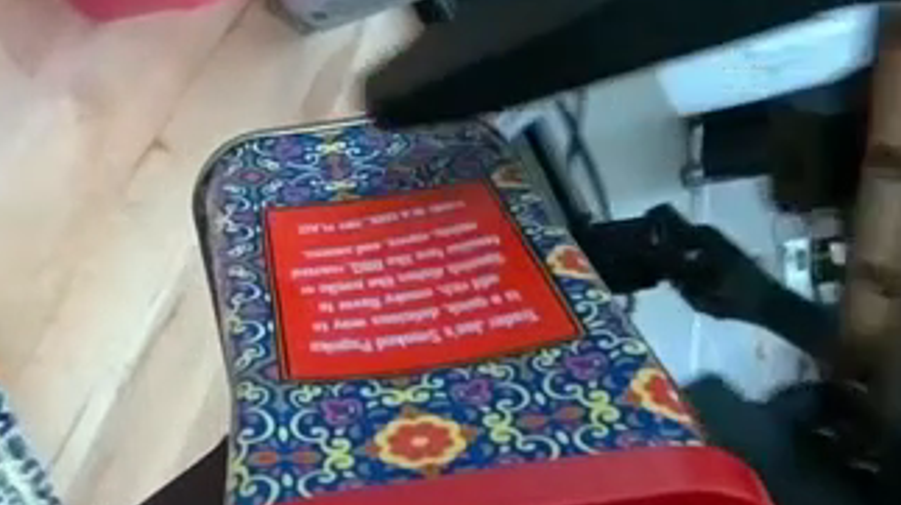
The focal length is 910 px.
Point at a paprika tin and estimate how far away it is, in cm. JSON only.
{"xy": [433, 330], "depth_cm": 8.7}
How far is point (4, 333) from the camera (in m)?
0.33
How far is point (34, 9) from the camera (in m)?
0.36
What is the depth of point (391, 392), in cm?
7.9
